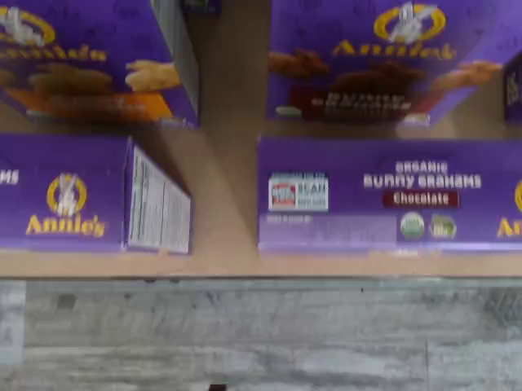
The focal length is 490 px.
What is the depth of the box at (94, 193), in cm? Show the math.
True span ~ 4.7 cm
Edges: (93, 251), (96, 137)
Span in pixels = sqrt((96 - 93)**2 + (251 - 137)**2) = 114 px
Distance from the camera = focal length * true span / span in pixels = 490 * 4.7 / 114 = 20.2 cm
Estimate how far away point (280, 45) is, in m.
0.27
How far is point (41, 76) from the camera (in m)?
0.30
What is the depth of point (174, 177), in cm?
40.5
